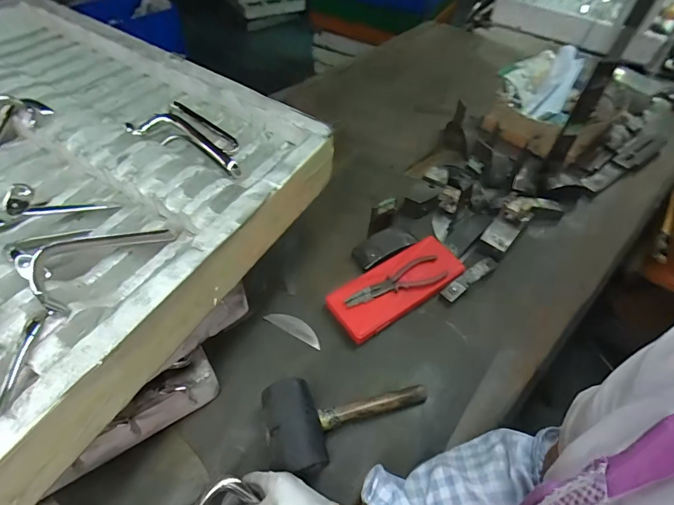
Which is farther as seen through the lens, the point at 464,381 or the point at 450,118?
the point at 450,118

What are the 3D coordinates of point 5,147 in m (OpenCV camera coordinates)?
(-0.364, -0.116, 0.424)

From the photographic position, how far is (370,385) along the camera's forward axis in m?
0.61

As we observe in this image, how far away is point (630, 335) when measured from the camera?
1428 mm

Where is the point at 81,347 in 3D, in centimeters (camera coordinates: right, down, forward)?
(-18.3, 6.8, 27.6)

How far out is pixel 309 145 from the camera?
1.433 ft

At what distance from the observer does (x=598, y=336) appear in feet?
4.73

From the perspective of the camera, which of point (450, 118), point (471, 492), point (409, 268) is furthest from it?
point (450, 118)

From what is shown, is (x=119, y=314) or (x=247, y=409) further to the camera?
(x=247, y=409)

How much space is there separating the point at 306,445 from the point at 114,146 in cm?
40.9

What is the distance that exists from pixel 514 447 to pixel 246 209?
14.62 inches

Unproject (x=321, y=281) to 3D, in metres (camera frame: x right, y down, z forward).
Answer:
(-0.032, 0.060, 0.804)

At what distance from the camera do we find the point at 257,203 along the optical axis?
37.4cm

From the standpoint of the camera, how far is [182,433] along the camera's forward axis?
545mm

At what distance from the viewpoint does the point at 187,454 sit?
531mm

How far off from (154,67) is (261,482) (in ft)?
1.78

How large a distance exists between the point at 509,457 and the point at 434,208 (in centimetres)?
53.3

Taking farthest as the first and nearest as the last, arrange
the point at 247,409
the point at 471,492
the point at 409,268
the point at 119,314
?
the point at 409,268
the point at 247,409
the point at 471,492
the point at 119,314

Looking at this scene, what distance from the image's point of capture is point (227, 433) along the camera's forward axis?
1.816ft

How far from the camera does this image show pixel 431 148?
3.352 ft

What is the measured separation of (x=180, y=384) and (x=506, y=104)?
1017 mm

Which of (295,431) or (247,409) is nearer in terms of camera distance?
(295,431)

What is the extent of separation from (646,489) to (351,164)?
0.89 meters
